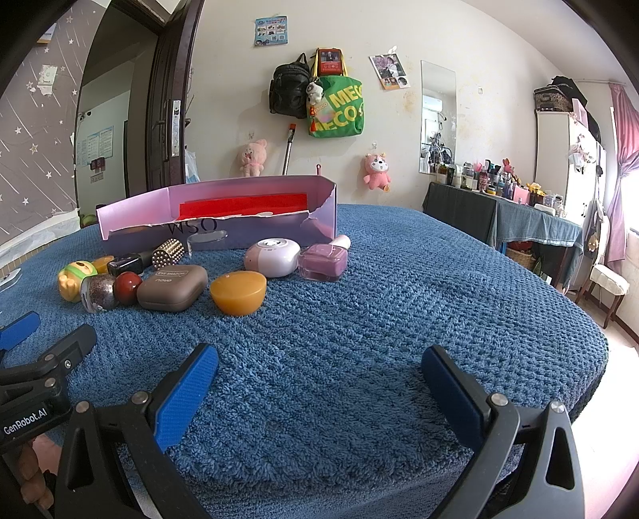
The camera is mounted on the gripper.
How much greater is the camera distance to the cluttered dresser at (499, 187) than to the purple nail polish bottle at (322, 262)? 113.8cm.
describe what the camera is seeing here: A gripper faces a blue textured cloth holding small items and a lilac box, in a bedroom with bags and plush toys hung on the wall.
In this picture, how far from the camera is the orange half-dome at (238, 292)? Its depth is about 14.5cm.
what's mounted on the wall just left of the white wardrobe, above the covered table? a mirror
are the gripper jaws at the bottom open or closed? open
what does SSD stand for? solid-state drive
What distance is the green tote bag at (340, 107) from the camera at? Somewhere near 111.7cm.
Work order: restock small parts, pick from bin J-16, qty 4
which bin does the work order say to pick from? The work order says to pick from bin J-16.
